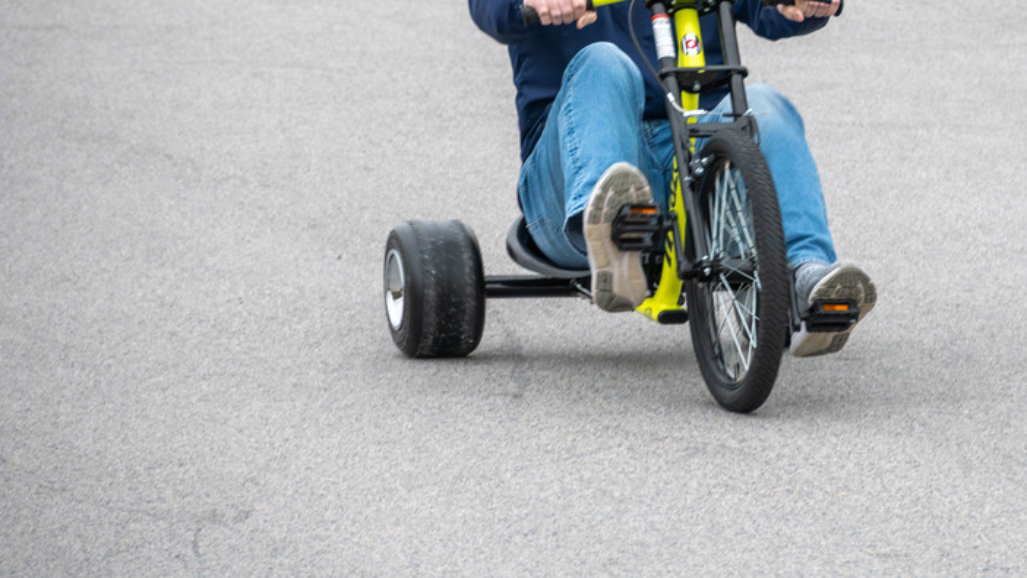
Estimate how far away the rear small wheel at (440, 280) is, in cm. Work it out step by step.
Opposite edges: (432, 220), (432, 357)
True size: about 25.7 cm
Apparent size = 357 - 220 = 137 px
Focal length: about 12350 px
Depth = focal length * true size / apparent size = 12350 * 25.7 / 137 = 2316.8 cm
